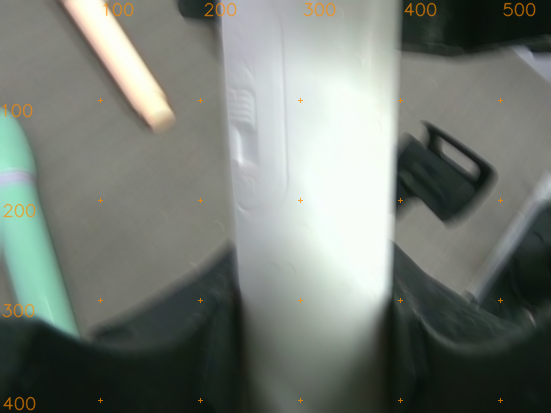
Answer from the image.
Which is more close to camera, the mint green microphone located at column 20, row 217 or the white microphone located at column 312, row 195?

the white microphone

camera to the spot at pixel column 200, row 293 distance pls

97 millimeters

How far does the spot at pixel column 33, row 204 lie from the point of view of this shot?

397 millimeters

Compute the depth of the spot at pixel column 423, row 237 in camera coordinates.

485 millimeters

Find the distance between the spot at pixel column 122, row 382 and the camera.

51 millimeters

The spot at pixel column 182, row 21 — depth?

518 millimeters

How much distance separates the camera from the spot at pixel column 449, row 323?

77 millimeters

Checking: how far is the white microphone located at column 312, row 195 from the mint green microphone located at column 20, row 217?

361 millimeters

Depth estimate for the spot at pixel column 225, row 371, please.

97 millimeters

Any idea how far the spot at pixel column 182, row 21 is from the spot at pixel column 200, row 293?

482 millimeters

